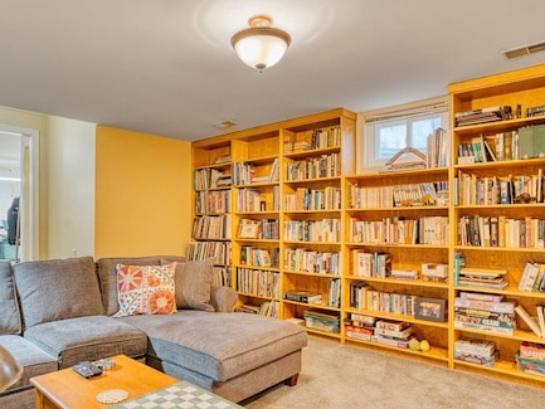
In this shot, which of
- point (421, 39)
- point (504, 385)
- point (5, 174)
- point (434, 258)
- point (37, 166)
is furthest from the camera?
point (5, 174)

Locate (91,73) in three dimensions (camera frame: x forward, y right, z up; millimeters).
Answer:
(2735, -1314, 944)

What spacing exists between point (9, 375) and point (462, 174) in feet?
11.2

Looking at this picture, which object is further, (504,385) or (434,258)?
(434,258)

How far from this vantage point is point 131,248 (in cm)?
433

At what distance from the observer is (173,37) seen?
225 centimetres

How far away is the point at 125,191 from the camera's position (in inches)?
169

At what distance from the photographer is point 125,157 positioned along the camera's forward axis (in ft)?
14.2

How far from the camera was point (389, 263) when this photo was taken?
3725mm

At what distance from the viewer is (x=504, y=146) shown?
3.13 m

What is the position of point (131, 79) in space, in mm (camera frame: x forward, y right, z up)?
(2869, -1065, 934)

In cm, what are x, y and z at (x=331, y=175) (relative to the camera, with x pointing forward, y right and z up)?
(398, 58, 29)

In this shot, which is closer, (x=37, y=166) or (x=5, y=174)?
(x=37, y=166)

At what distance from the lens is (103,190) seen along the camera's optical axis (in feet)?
13.3

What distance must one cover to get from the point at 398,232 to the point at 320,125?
1.40 metres

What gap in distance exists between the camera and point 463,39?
8.08 feet

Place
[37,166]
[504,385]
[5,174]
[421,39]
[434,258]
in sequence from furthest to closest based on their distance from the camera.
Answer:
[5,174], [37,166], [434,258], [504,385], [421,39]

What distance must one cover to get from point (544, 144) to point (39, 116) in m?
4.99

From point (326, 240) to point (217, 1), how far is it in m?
2.58

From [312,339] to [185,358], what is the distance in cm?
188

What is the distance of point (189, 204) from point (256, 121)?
1551mm

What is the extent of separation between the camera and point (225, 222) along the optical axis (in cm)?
472

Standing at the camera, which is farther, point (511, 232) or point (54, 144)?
point (54, 144)
